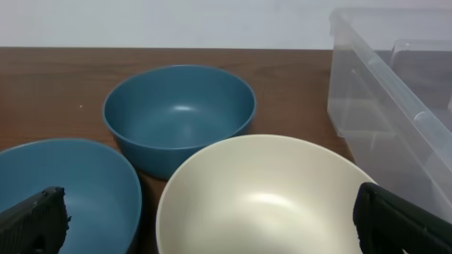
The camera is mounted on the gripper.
the container located at (440,140) lateral side:
right
